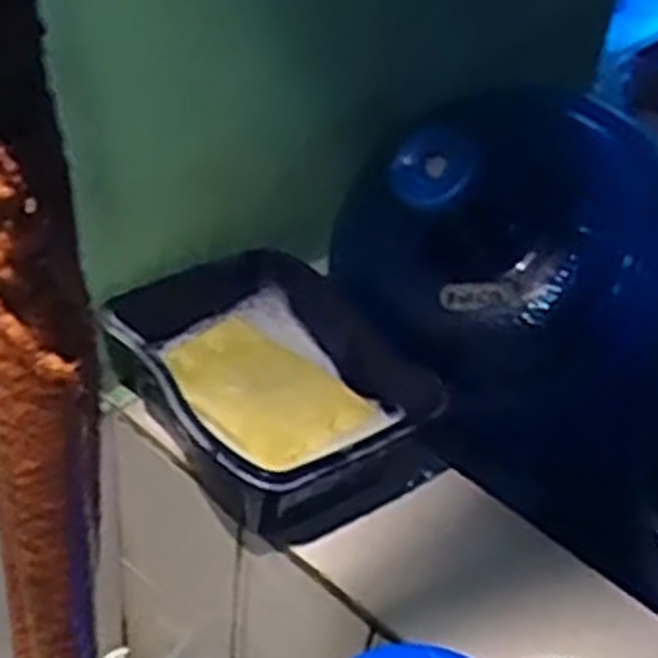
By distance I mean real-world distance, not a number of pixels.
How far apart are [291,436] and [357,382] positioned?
77 millimetres

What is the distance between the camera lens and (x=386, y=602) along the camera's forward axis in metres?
0.680

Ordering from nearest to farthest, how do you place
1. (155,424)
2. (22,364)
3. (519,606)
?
(22,364) < (519,606) < (155,424)

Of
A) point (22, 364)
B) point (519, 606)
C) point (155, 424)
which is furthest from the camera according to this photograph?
point (155, 424)

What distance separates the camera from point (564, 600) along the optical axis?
0.691 metres

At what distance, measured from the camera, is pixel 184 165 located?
77.9 centimetres

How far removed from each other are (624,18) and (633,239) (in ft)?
3.204

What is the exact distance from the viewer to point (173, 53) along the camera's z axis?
2.369ft

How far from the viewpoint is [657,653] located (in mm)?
666

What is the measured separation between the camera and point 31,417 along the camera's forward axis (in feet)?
1.090

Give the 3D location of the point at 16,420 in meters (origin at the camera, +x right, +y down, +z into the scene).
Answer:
(-0.098, 0.029, 0.333)

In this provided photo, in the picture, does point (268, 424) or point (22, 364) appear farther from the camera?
point (268, 424)

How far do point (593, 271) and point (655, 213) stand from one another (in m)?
0.074

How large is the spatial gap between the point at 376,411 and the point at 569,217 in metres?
0.197

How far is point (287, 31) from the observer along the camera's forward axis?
751 millimetres

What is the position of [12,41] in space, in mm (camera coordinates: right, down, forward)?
(-76, -69, 260)

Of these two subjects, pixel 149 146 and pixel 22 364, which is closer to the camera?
pixel 22 364

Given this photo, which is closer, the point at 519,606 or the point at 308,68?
the point at 519,606

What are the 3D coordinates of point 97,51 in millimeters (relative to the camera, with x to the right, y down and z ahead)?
(-156, -187, 731)

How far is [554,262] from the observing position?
0.775m

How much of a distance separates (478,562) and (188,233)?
0.324m

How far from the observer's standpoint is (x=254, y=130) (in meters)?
0.753

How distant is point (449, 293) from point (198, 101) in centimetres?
21.8
